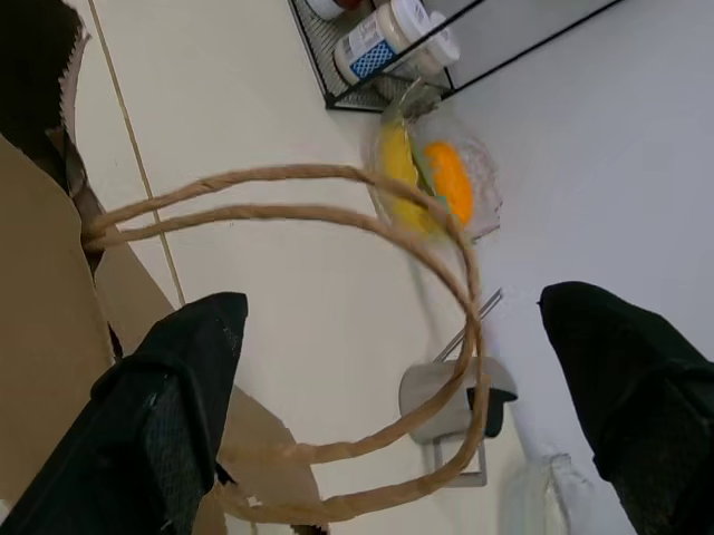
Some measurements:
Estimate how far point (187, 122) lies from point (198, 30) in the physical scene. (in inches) They're about 3.5 inches apart.
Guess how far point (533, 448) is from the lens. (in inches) The depth is 23.7 inches.
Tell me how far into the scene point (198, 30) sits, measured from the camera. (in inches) Depth: 13.5 inches.
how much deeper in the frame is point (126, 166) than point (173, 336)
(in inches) 7.5 inches, approximately.
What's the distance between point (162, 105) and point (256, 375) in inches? Around 7.6 inches, point to point.
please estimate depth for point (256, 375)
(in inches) About 11.7 inches.
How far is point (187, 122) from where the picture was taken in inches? Close to 12.2 inches.
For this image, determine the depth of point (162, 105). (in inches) 11.7 inches.
